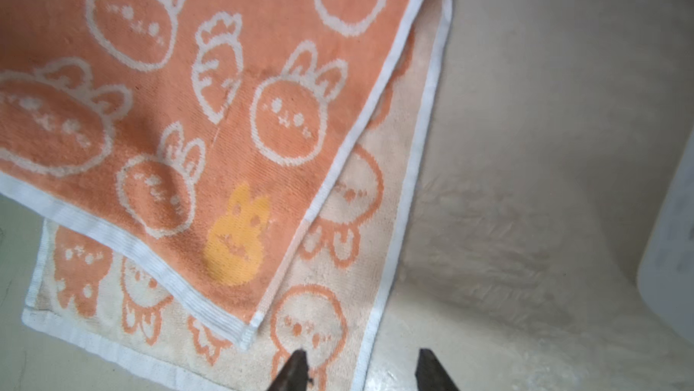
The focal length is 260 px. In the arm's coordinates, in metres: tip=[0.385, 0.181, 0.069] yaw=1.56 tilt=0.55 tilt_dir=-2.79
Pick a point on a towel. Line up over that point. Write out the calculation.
Towel: pixel (97, 302)
Spot straight below the gripper: (378, 321)
Gap right in the image: about -0.204 m
Gap up in the image: about 0.000 m
Image right, in the arm's axes = (cos(yaw), sin(yaw)) = (cos(1.56), sin(1.56)) = (0.011, 1.000)
Image up, in the arm's axes = (-sin(yaw), cos(yaw)) = (-1.000, 0.011)
Move = gap right * image right + gap up * image up = -0.204 * (0.011, 1.000) + 0.000 * (-1.000, 0.011) = (-0.002, -0.204) m
Target = tip + move = (0.385, 0.181) + (-0.002, -0.204) = (0.383, -0.023) m
Distance to move = sqrt((-0.002)^2 + (-0.204)^2) = 0.204 m
Lined up before moving (within 0.02 m)? 0.204 >= 0.02, so no
